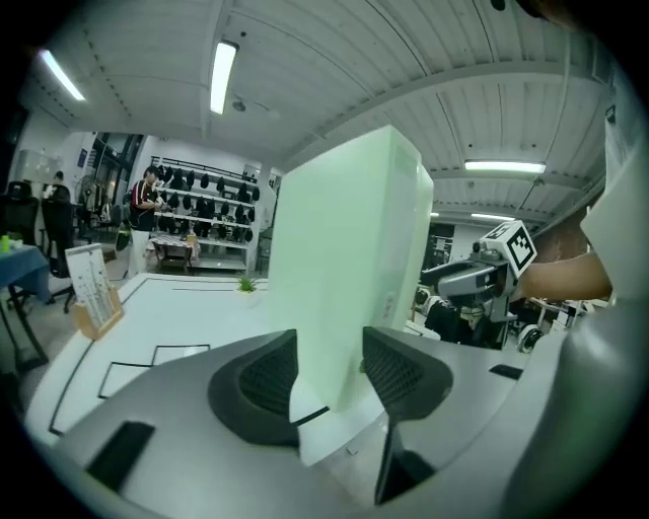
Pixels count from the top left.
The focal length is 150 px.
Say the depth of the spot at x=307, y=395. In m, please.
0.17 m.

Say the depth of the spot at x=263, y=254. In m, please.
3.41 m.

Say the depth of the spot at x=456, y=166. In m, please.
2.13 m.

Say the depth of the spot at x=212, y=181. In m, please.
2.28 m.

Say the depth of the spot at x=432, y=154. In m, please.
2.10 m.

Say the depth of the spot at x=200, y=196. In m, please.
2.12 m.

camera to the spot at x=295, y=390 distance pls
In m, please.
0.18 m.

